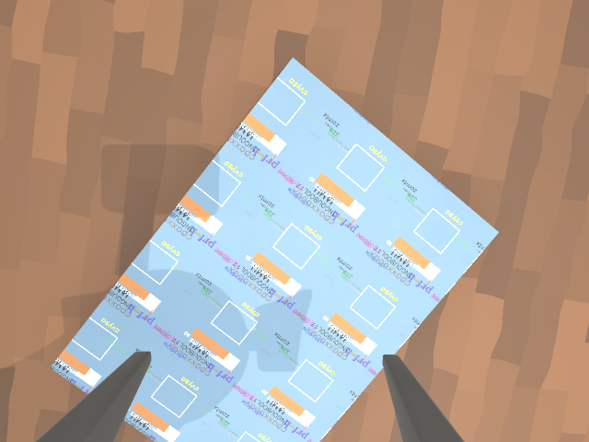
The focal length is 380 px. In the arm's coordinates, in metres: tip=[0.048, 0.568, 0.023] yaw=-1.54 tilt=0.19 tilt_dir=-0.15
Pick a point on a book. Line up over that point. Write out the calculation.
Book: pixel (280, 276)
Where the gripper would land: (274, 282)
Error right in the image: about 0.003 m
Error up in the image: about 0.004 m
Image right, in the arm's axes = (cos(yaw), sin(yaw)) = (cos(-1.54), sin(-1.54)) = (0.031, -1.000)
Image up, in the arm's axes = (-sin(yaw), cos(yaw)) = (1.000, 0.031)
Move = error right * image right + error up * image up = 0.003 * (0.031, -1.000) + 0.004 * (1.000, 0.031) = (0.004, -0.003) m
New position = tip + move = (0.048, 0.568) + (0.004, -0.003) = (0.052, 0.565) m
Length of the move = sqrt(0.004^2 + (-0.003)^2) = 0.005 m
Lined up to begin with (within 0.02 m)? 0.005 < 0.02, so yes
